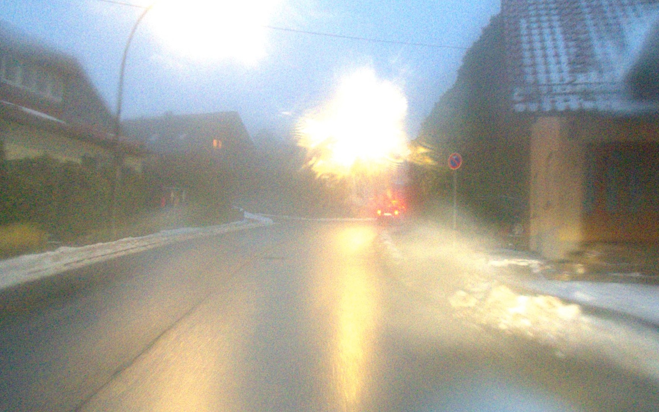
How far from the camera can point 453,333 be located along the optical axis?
790cm

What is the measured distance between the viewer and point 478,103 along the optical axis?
27300 mm

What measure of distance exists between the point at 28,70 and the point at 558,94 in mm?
16826

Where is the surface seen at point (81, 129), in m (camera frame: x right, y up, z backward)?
(-8.18, 2.40, -21.49)

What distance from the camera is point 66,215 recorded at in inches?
694

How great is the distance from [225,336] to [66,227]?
11.8m

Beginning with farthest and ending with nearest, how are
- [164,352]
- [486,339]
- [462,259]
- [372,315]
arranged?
[462,259]
[372,315]
[486,339]
[164,352]

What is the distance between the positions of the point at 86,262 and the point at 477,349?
33.9ft

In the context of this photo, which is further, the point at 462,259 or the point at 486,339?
the point at 462,259

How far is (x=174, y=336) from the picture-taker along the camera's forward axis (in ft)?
24.0

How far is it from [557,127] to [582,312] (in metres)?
7.47

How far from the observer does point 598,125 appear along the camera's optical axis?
44.1 feet

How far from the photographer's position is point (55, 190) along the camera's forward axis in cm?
1626

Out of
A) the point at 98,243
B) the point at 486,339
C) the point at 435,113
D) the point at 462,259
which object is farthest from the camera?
the point at 435,113

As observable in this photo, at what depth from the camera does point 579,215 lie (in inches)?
528

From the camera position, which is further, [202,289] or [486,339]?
[202,289]

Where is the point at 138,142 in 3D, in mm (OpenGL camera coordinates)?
(-7426, 2368, -25320)

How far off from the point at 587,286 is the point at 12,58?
17862 millimetres

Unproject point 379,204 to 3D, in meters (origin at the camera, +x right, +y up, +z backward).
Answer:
(3.70, 0.09, -48.02)

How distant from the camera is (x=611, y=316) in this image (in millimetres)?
8283

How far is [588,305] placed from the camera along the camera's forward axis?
9181mm

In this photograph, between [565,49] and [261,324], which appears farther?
[565,49]

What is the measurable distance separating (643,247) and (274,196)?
144 feet
